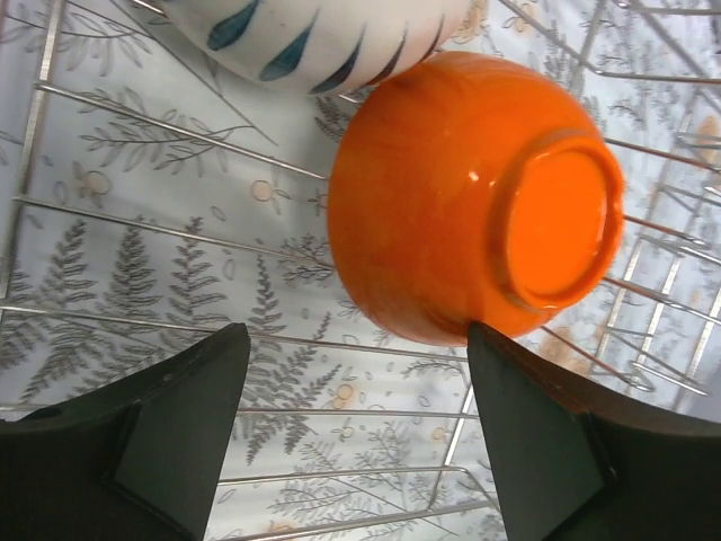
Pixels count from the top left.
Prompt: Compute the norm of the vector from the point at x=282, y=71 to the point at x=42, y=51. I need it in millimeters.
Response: About 74 millimeters.

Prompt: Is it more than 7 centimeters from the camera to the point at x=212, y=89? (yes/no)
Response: Yes.

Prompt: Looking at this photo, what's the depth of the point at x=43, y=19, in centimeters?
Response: About 12.7 centimeters.

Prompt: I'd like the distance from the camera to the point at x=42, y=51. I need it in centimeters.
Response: About 12.9 centimeters.

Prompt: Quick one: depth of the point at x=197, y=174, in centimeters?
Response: About 15.9 centimeters.

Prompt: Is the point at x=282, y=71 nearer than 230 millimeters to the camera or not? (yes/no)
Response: Yes.

